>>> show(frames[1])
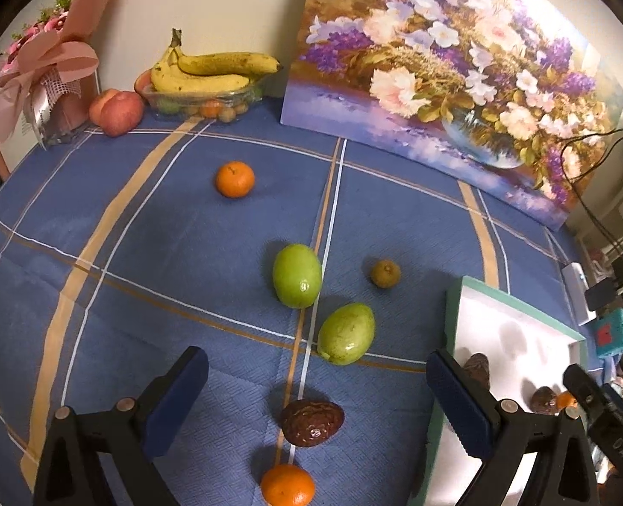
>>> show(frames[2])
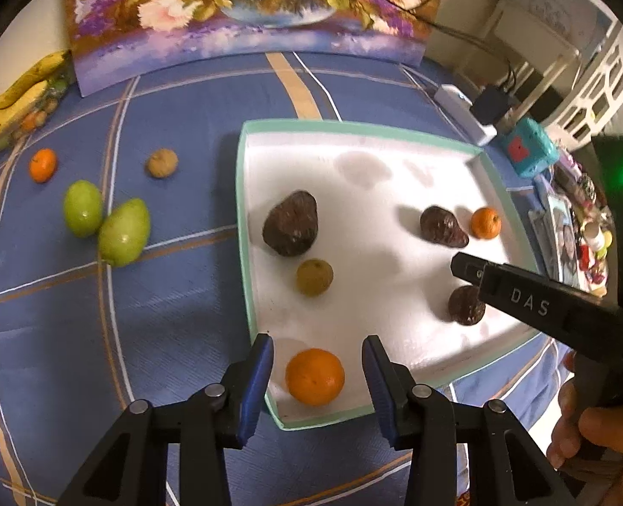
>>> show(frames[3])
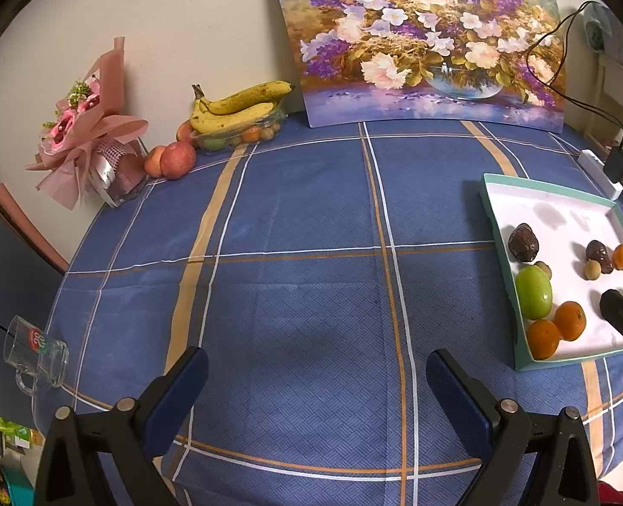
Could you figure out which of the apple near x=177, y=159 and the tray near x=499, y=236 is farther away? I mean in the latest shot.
apple
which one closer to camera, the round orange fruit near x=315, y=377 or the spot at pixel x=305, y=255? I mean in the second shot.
round orange fruit near x=315, y=377
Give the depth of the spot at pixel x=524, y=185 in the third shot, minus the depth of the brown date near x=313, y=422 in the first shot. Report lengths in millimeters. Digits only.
112
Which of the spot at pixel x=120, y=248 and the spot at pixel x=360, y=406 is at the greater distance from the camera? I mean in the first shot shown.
spot at pixel x=120, y=248
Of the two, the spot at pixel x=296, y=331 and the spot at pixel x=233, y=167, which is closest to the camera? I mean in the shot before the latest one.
spot at pixel x=296, y=331
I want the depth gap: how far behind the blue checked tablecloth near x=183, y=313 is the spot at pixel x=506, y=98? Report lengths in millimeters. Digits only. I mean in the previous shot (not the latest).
87
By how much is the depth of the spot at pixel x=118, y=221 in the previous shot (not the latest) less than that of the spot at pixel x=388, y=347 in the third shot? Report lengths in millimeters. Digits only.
61
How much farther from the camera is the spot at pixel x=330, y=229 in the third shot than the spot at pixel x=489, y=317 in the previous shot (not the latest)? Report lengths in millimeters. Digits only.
87
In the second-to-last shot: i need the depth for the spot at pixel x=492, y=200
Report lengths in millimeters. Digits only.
265
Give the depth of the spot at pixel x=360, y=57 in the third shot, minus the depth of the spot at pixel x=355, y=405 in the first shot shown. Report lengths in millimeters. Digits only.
182
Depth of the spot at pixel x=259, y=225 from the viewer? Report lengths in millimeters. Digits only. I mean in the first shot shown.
247
